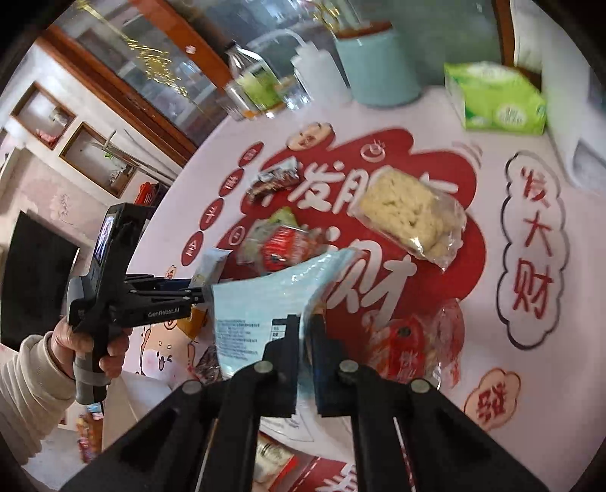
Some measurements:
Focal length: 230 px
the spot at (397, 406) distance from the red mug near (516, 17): no red mug in view
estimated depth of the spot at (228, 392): 0.065 m
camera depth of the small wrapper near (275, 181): 0.302 m
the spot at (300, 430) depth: 0.168 m
